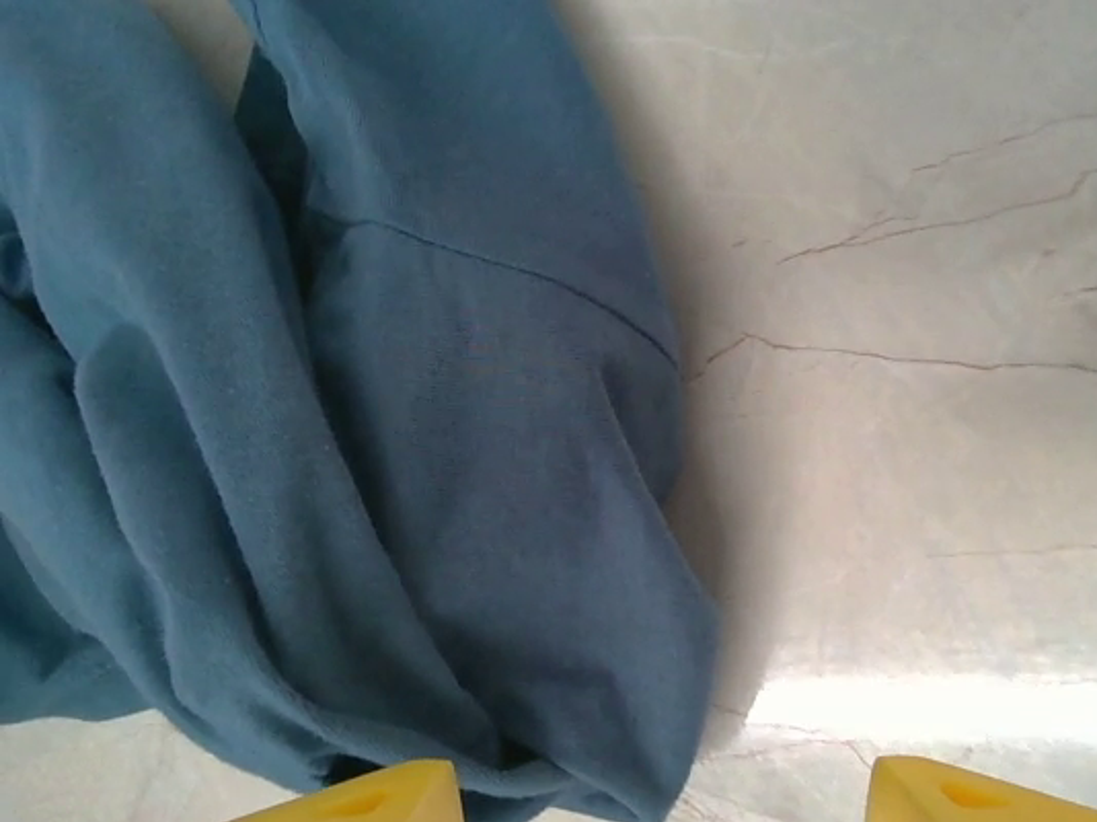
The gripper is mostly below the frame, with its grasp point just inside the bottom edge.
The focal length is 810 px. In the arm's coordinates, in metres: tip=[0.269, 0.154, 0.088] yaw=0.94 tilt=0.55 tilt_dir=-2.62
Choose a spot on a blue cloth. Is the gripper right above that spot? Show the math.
Blue cloth: at (335, 477)
Where the gripper would land: (852, 588)
Error right in the image ≈ -0.079 m
Error up in the image ≈ 0.027 m
Image right, in the arm's axes = (cos(yaw), sin(yaw)) = (cos(0.94), sin(0.94)) = (0.590, 0.808)
Image up, in the arm's axes = (-sin(yaw), cos(yaw)) = (-0.808, 0.590)
Move = error right × image right + error up × image up = -0.079 × (0.590, 0.808) + 0.027 × (-0.808, 0.590) = (-0.068, -0.048) m
Goal = tip + move = (0.269, 0.154) + (-0.068, -0.048) = (0.201, 0.106) m
Distance to move = √((-0.068)² + (-0.048)²) = 0.083 m
Lined up (within 0.02 m)? 0.083 ≥ 0.02, so no
